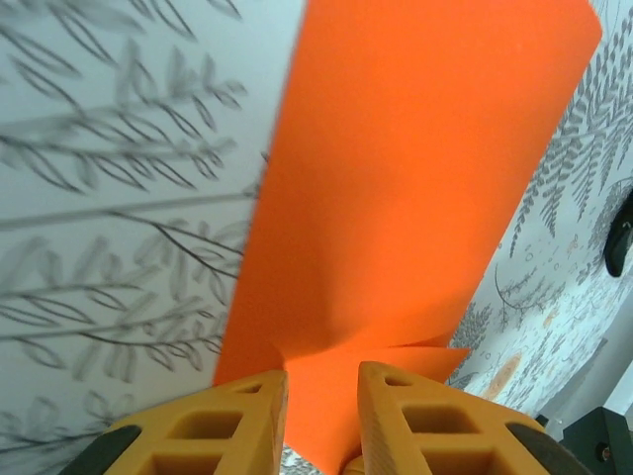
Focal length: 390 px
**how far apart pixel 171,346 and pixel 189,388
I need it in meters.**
About 0.013 m

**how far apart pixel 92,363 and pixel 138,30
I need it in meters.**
About 0.049 m

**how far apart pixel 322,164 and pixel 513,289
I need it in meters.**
About 0.146 m

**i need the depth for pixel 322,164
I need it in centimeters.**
About 7.3 cm

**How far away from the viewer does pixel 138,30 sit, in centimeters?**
About 4.5 cm

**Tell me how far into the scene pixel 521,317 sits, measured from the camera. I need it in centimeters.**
About 21.1 cm

